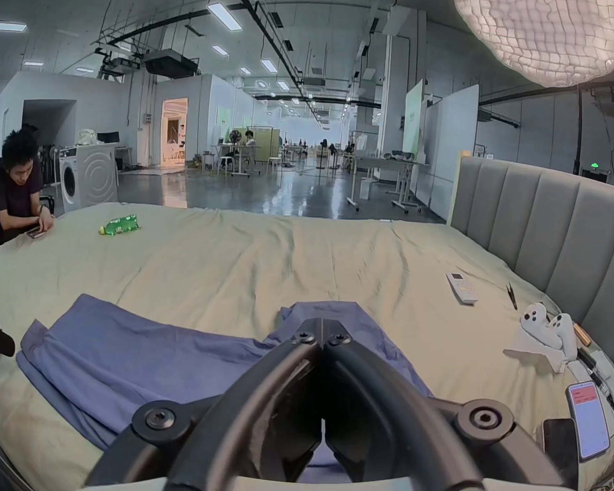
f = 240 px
Quick one: point (274, 148) nearer the lens than point (129, 276)?
A) No
B) Yes
A

Range to point (149, 72)?
A) 2.53 metres
B) 4.77 metres
B

Has point (223, 156) got more than 9 metres of space between it and the camera?
A) No
B) Yes
A

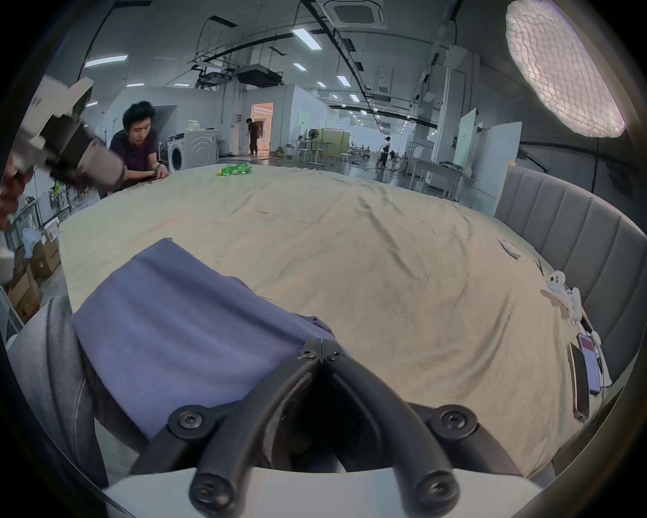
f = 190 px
Quick one: point (230, 277) nearer the lens than point (427, 350)?
A) Yes
B) No
B

Range to point (295, 157)?
A) 2.75 metres
B) 11.65 metres
C) 5.66 metres
C

Has point (443, 331) got more than 0.4 metres of space between it and the camera?
A) No
B) Yes
A

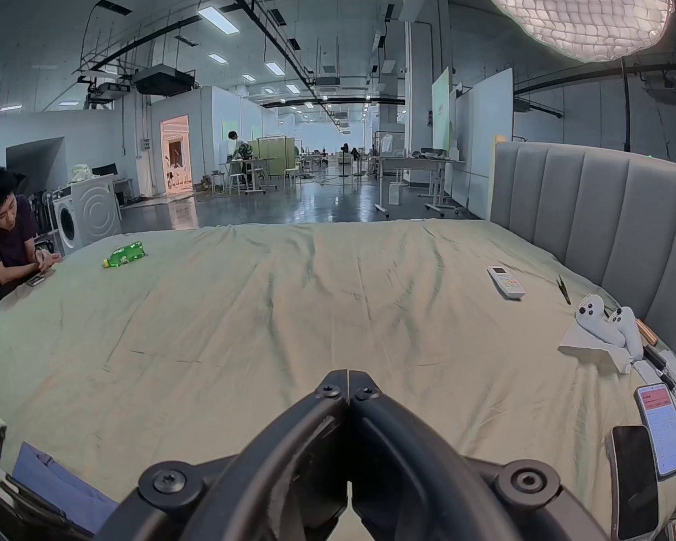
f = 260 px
Quick one: point (485, 301) nearer the lens than point (223, 130)?
A) Yes
B) No
A

Range to point (305, 181)?
A) 6.37 metres
B) 10.67 metres
A

Has point (378, 313) got more than 0.3 metres of space between it and the camera?
A) Yes
B) No
A

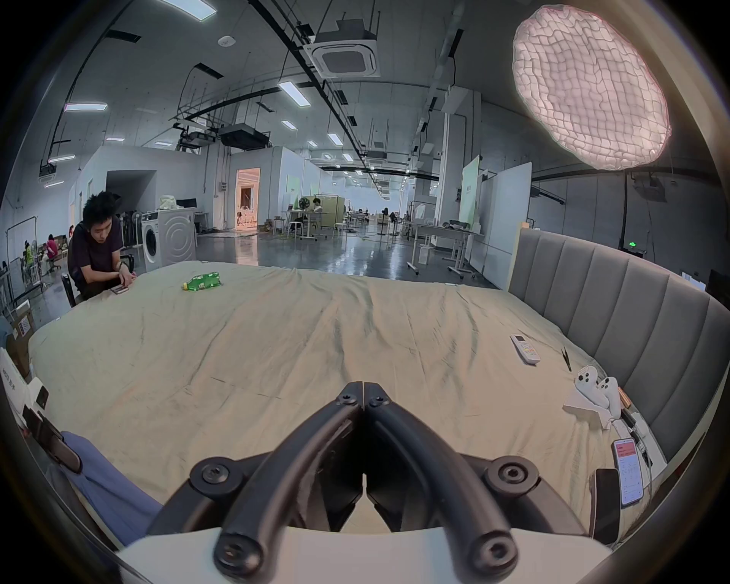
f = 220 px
Quick one: point (496, 340) nearer the lens than point (288, 359)?
A) No
B) Yes
A

Range to point (319, 424)?
A) 0.13 metres
B) 0.07 metres
C) 0.03 metres
D) 0.27 metres
B

Has point (303, 193) got more than 9 metres of space between it and the camera?
A) Yes
B) No
B

